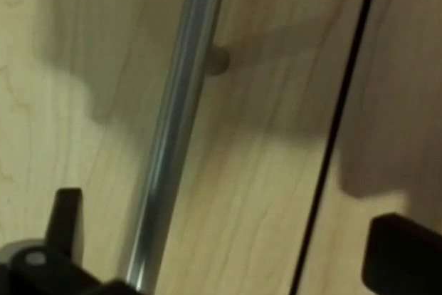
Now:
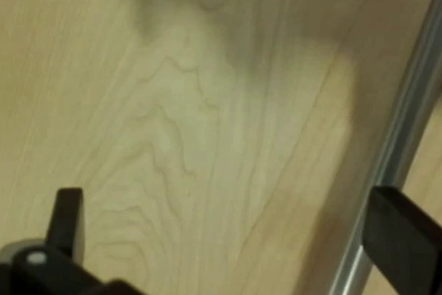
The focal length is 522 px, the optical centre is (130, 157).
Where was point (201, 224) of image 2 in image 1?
[21, 231]
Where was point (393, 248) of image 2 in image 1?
on the gripper
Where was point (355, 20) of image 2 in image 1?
[145, 6]
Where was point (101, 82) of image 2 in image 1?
out of view
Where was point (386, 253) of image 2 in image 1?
on the gripper
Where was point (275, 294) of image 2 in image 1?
out of view
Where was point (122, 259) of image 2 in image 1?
out of view
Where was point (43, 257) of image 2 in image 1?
on the gripper
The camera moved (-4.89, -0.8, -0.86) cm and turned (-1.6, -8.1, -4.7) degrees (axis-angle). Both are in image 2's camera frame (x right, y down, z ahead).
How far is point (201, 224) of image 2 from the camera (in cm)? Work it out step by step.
In image 1: (21, 231)
Lens distortion: small
With the camera's turn undone = (21, 231) rotated by (1.6, 8.1, 4.7) degrees = (92, 209)
Disparity in x = 92 - 201 = -109 px
Pixels from centre = 92 - 130 = -38 px
Depth = (focal length * move right - pixels from centre * move ahead) / disparity = (522 * (-4.89) - (-38) * (-0.86)) / (-109) = (-2552.58 - 32.68) / (-109) = -2585.26 / (-109) = 23.7 cm
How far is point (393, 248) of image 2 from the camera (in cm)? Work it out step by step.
In image 1: it moves with the camera, so can't triangulate
Depth by eye ~ 14.4 cm
